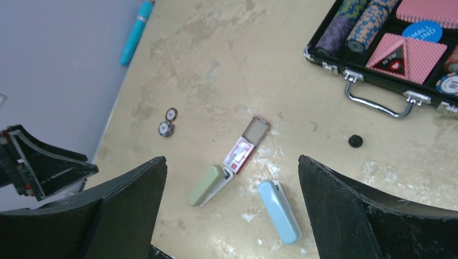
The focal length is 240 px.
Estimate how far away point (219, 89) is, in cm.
55.7
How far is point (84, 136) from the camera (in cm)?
75.1
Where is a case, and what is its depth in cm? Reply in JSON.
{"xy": [345, 64], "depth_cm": 39.1}
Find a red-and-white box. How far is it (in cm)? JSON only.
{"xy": [248, 141], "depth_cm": 47.6}
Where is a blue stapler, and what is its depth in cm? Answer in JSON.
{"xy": [271, 191], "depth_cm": 37.8}
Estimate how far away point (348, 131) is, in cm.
39.6
